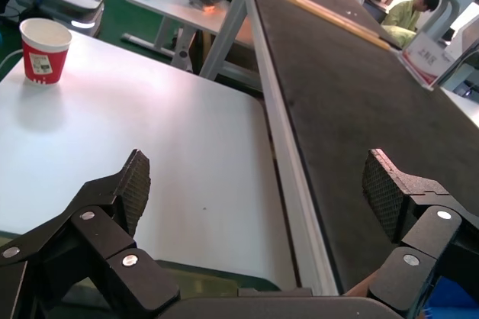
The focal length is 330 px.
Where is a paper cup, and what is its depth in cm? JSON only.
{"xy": [46, 34], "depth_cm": 59.6}
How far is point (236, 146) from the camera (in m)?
0.74
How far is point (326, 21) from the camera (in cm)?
99.4
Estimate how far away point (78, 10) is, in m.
1.91
